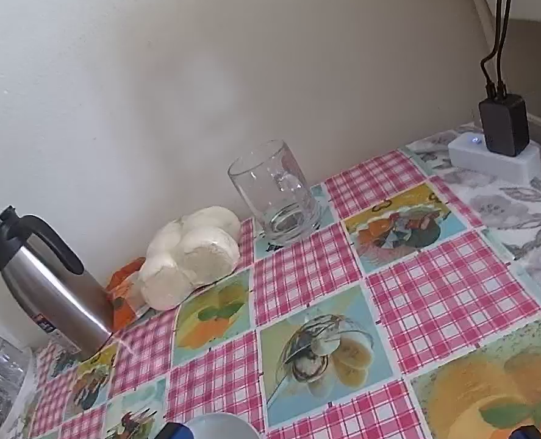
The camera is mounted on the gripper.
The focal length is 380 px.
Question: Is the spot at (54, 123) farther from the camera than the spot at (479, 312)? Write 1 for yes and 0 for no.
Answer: 1

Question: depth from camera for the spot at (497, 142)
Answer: Around 36.4 centimeters

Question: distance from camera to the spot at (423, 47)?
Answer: Around 51.3 centimeters

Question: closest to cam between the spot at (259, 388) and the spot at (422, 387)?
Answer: The spot at (422, 387)

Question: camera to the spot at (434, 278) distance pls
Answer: Around 31.1 centimeters

